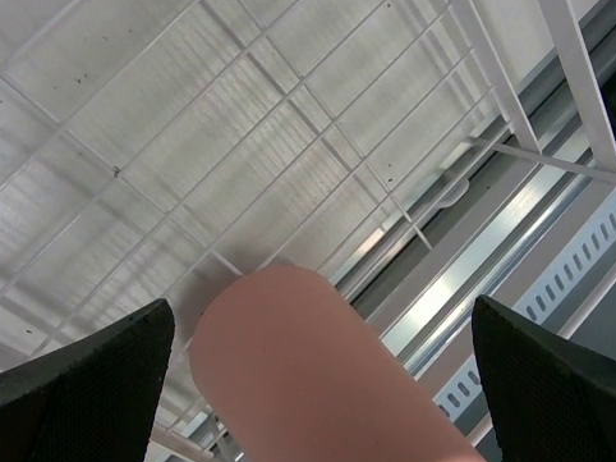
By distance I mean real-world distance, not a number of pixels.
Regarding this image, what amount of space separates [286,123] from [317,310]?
97 mm

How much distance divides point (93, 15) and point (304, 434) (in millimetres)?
185

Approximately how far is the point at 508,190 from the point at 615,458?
0.814ft

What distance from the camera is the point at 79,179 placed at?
223 millimetres

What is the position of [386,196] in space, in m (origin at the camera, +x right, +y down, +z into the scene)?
(0.043, -0.019, 0.273)

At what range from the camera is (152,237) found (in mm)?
243

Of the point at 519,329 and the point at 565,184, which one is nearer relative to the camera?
the point at 519,329

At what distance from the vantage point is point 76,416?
94 millimetres

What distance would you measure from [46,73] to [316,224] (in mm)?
144

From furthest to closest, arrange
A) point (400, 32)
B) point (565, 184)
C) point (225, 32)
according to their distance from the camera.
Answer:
point (565, 184), point (400, 32), point (225, 32)

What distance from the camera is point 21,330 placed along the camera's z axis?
230 mm

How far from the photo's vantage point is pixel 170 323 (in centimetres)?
14.9

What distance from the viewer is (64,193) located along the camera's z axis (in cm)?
22.2

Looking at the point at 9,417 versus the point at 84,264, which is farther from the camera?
the point at 84,264

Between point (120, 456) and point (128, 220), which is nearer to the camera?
point (120, 456)

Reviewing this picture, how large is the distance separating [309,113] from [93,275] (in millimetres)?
132

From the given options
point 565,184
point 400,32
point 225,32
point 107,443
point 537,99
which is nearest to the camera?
point 107,443

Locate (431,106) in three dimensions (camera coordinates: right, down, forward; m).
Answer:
(0.071, -0.071, 0.287)

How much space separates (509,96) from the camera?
27.0cm

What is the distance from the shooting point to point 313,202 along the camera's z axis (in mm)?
273

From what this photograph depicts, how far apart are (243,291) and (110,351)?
5.05 inches

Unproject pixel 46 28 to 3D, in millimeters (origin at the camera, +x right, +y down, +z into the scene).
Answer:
(-103, -79, 201)

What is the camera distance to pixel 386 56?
0.27 metres
